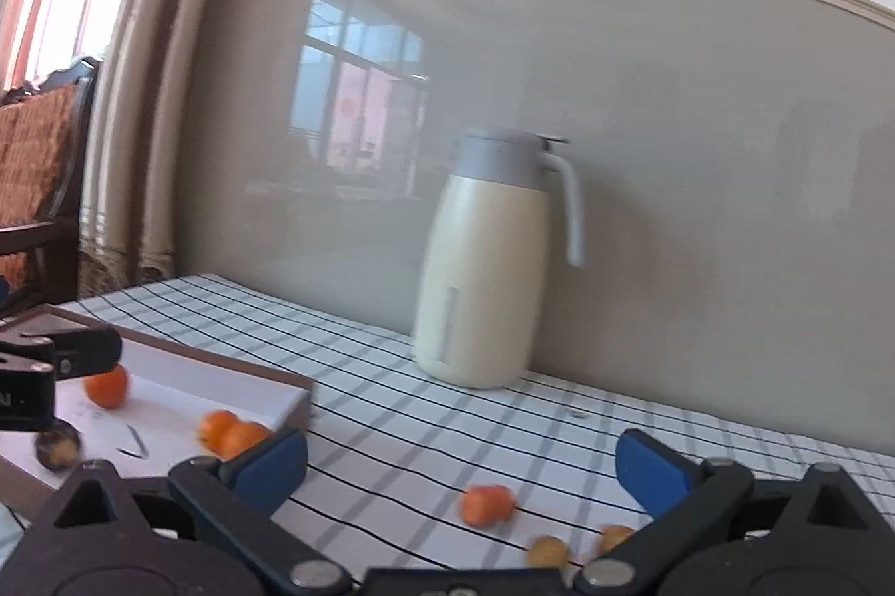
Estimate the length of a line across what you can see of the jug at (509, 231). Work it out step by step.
Actual size ≈ 26.7 cm
Edges: (467, 387), (536, 135)
Apparent size = √((536 - 467)² + (387 - 135)²) = 261 px
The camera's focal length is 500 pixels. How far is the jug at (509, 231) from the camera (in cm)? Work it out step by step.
Depth = focal length × actual size / apparent size = 500 × 26.7 / 261 = 51.1 cm
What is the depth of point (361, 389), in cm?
47.8
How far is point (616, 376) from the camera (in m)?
0.577
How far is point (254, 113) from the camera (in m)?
0.695
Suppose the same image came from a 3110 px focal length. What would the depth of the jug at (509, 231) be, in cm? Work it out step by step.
Depth = focal length × actual size / apparent size = 3110 × 26.7 / 261 = 318.1 cm
